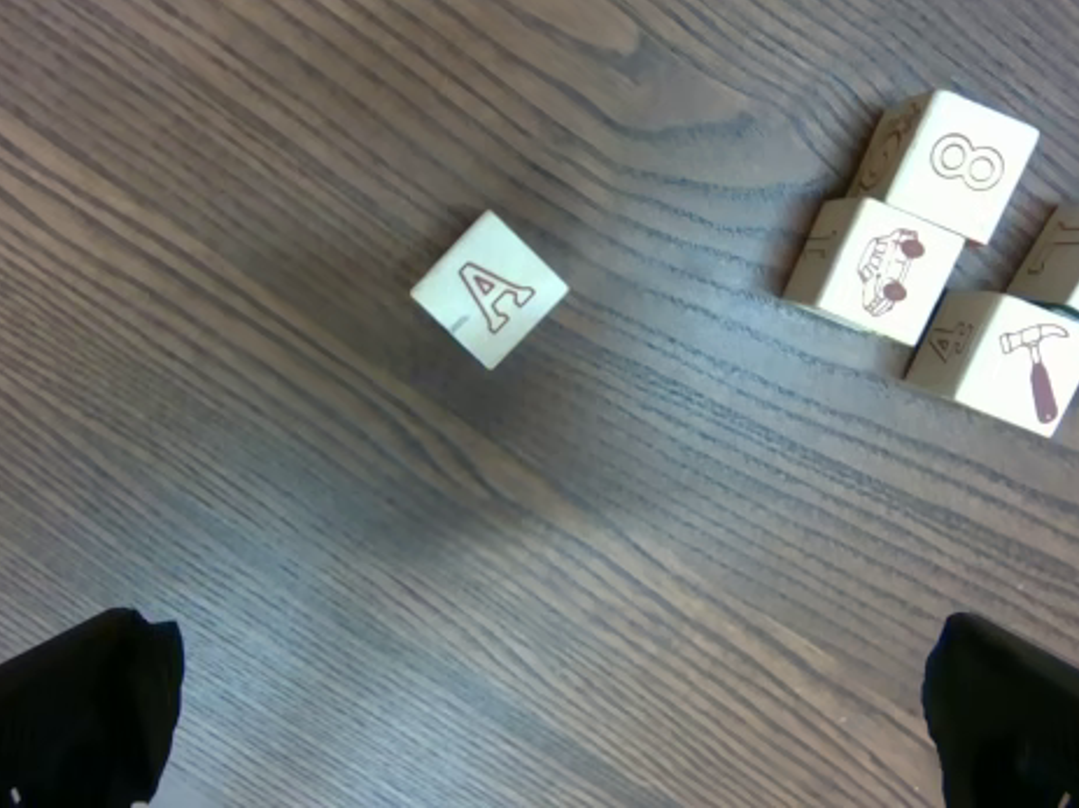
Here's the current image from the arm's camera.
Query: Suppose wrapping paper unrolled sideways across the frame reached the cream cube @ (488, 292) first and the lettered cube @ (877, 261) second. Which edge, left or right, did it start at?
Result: left
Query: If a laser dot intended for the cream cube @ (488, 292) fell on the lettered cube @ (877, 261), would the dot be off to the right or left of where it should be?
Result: right
